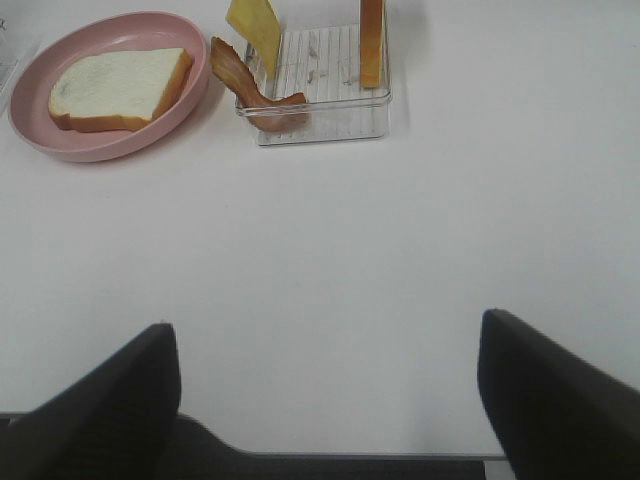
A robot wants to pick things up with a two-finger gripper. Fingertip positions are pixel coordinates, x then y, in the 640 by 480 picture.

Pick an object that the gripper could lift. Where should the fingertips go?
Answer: [[269, 145], [293, 101]]

